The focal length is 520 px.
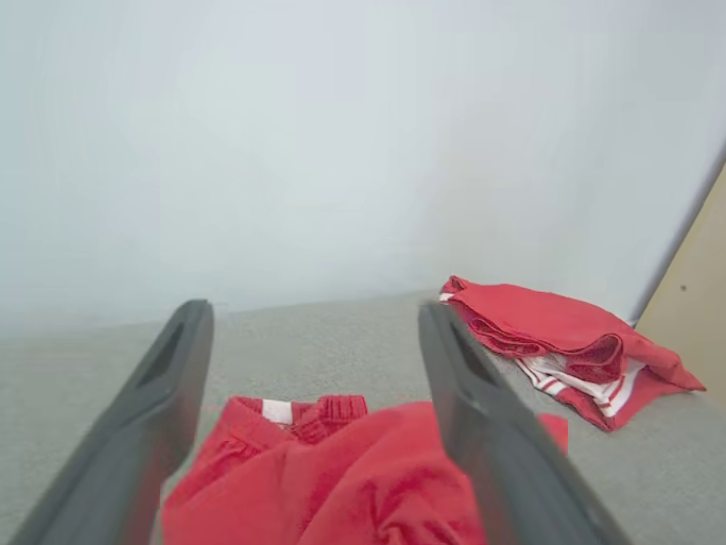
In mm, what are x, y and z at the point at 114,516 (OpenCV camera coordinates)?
(-32, 31, 60)

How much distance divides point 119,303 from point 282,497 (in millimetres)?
427

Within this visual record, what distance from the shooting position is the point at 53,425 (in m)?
0.257

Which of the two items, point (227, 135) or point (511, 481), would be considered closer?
point (511, 481)

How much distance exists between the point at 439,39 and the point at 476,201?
0.261 metres

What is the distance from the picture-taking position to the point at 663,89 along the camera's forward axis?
991mm

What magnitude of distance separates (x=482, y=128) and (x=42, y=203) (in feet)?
1.945

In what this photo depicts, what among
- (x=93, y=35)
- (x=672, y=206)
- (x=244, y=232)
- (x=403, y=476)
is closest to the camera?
(x=403, y=476)

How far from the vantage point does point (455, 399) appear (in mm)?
84

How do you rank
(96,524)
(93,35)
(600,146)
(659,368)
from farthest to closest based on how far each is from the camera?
(600,146)
(659,368)
(93,35)
(96,524)

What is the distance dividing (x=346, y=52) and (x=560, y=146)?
0.459 metres

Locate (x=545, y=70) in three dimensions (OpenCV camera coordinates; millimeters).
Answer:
(265, -296, 797)

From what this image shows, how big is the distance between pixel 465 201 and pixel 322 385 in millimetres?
534

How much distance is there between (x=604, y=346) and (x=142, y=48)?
0.489 m

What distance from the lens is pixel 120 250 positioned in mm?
529

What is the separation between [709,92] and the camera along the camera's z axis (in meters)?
1.092

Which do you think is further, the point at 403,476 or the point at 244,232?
the point at 244,232

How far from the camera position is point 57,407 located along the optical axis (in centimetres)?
27.0

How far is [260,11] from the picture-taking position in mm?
518

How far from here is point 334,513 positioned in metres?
0.176

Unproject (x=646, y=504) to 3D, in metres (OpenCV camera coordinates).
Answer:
(0.194, 0.158, 0.359)

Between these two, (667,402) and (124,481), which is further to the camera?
(667,402)

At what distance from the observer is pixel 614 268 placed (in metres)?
1.201
